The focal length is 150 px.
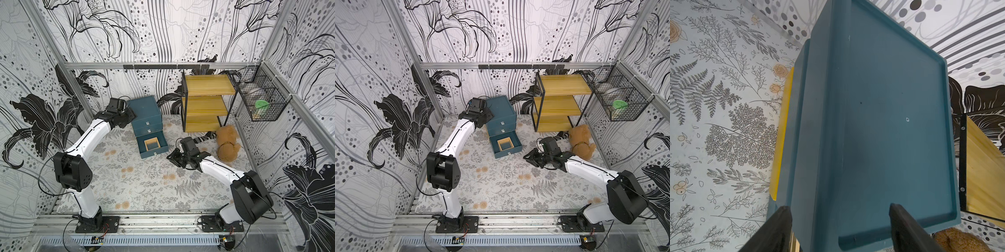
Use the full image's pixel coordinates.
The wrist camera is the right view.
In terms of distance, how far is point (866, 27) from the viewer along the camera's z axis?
0.489 feet

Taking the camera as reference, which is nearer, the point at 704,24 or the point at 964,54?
the point at 704,24

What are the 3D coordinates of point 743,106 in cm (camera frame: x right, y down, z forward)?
(-17.2, -3.5, 27.4)

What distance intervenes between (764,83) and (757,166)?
15.0cm

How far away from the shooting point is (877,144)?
13.7 centimetres

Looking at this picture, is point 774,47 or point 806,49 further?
point 774,47

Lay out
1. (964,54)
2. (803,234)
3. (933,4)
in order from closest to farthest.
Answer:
(803,234), (933,4), (964,54)

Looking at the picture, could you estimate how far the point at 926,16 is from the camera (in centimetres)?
25.8

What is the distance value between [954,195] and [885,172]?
0.118m

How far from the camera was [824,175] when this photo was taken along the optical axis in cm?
10.2

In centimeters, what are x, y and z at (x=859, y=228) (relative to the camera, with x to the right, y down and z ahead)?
(1.7, 7.2, 11.3)

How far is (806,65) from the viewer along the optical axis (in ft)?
0.599

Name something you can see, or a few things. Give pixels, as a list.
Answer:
- yellow strip (783, 134)

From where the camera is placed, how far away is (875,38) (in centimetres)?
15.5

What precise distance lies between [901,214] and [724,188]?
0.277 meters

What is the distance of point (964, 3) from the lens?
22.7 cm

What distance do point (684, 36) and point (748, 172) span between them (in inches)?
9.27

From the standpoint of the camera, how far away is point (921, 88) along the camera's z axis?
7.29 inches
